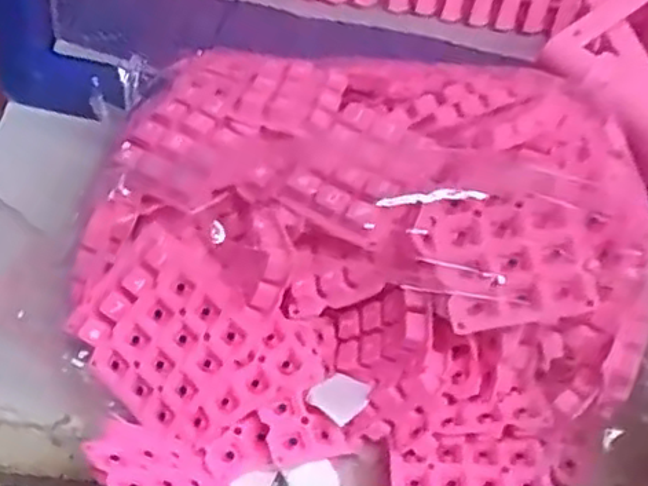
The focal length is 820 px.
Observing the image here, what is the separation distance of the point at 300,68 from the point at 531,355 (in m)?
0.16

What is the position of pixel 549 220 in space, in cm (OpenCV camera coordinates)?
(8.2, -0.8, 31.8)

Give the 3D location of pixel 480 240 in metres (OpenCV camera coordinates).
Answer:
(0.058, -0.001, 0.321)

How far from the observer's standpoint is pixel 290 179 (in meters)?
0.34

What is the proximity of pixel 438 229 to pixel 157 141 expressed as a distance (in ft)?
0.41

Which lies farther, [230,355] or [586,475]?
[586,475]

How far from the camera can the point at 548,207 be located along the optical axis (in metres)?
0.32

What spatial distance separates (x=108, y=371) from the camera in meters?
0.33

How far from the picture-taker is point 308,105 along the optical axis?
0.36 m

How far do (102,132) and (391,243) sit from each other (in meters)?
0.23

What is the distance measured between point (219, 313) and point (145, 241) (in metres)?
0.04

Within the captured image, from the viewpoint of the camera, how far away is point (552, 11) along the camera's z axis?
580 millimetres

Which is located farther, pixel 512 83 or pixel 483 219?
pixel 512 83

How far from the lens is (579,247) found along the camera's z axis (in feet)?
1.03

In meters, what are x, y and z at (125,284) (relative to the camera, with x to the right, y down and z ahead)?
(-0.081, 0.017, 0.331)

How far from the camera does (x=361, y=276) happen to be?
33.5 centimetres

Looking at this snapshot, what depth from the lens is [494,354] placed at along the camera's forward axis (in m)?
0.33

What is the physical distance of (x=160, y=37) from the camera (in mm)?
525

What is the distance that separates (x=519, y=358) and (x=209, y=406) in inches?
4.93
